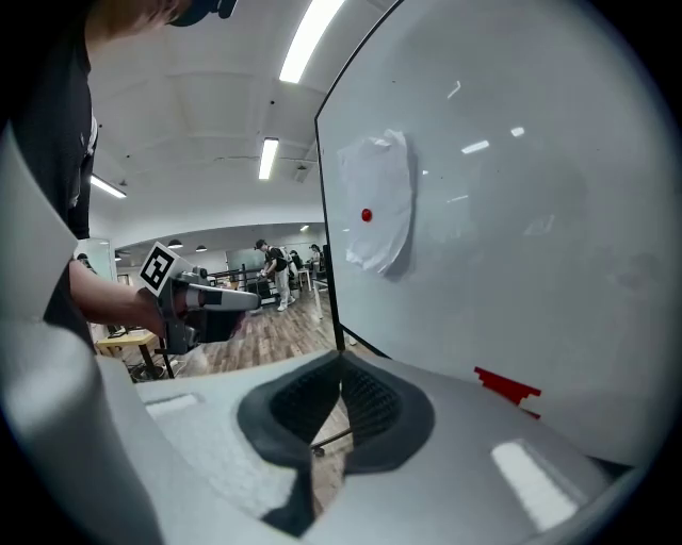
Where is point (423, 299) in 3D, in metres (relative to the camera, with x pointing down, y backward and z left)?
(0.052, -0.266, -0.146)

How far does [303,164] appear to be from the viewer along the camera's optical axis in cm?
349.9

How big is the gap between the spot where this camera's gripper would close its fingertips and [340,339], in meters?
0.615

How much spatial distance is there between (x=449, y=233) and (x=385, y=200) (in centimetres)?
15.1

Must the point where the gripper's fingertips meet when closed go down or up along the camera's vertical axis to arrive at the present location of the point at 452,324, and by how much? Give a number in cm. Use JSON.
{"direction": "down", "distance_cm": 3.2}

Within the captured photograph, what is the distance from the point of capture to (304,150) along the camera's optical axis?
3142 millimetres

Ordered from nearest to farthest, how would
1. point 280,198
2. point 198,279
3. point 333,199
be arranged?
point 198,279 → point 333,199 → point 280,198

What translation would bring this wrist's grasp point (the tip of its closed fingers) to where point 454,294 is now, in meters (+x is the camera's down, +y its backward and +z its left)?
(-0.017, -0.105, -0.177)

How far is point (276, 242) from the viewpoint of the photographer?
16.337 ft

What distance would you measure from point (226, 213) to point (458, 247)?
4.835m

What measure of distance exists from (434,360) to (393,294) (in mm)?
154

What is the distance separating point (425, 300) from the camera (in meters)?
0.262

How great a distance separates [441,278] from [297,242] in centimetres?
530.3

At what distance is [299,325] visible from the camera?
2740mm

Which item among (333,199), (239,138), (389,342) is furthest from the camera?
(239,138)

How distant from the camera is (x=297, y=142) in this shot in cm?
285.0

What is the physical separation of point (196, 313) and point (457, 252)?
41.0 centimetres

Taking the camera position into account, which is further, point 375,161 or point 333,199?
point 333,199

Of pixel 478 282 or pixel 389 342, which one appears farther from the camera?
pixel 389 342

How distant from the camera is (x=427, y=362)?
0.872ft

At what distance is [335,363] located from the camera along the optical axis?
0.096m

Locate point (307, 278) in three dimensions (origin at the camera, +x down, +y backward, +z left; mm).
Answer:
(266, -5372, 1161)

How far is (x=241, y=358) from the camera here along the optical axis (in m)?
1.727

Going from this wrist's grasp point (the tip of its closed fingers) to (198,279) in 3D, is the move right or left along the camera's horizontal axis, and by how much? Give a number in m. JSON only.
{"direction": "left", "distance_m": 0.233}

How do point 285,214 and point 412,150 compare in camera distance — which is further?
point 285,214

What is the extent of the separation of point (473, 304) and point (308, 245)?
5.325 meters

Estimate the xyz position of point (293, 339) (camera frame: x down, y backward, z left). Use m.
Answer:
(1.019, -2.229, 0.714)
